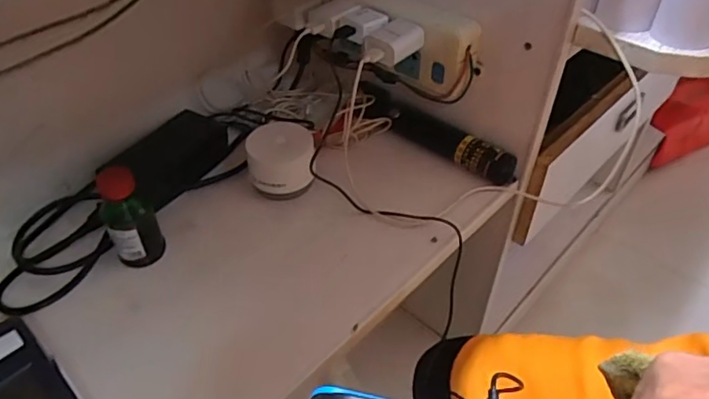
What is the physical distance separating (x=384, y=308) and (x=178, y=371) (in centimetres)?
18.1

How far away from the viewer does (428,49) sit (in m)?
0.549

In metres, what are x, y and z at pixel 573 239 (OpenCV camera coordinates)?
(0.437, 0.080, 1.110)

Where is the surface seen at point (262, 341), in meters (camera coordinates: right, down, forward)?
(-0.079, 0.120, 0.464)

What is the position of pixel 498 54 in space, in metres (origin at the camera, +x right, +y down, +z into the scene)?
(0.146, -0.146, 0.556)

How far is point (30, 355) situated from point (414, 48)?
0.425 m

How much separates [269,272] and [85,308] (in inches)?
6.54

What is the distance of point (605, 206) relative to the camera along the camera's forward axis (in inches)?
43.72

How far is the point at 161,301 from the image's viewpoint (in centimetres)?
49.6

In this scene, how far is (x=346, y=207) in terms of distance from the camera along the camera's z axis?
0.563 meters

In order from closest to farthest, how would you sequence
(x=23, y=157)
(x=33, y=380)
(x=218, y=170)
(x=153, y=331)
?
(x=33, y=380) → (x=153, y=331) → (x=23, y=157) → (x=218, y=170)

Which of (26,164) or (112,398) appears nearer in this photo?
(112,398)

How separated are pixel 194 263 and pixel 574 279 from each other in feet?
2.806

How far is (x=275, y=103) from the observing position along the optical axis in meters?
0.650

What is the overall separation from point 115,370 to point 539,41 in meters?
0.489

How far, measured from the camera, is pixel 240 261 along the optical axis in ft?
1.751

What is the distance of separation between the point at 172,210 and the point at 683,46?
1.624ft

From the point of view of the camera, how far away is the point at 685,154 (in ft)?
4.458

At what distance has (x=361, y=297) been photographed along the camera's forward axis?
0.493 m

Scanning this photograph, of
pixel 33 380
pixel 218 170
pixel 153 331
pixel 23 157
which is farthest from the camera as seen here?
pixel 218 170

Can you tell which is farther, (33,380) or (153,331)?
(153,331)

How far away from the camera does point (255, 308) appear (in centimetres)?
48.8

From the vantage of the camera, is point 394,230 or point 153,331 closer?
point 153,331
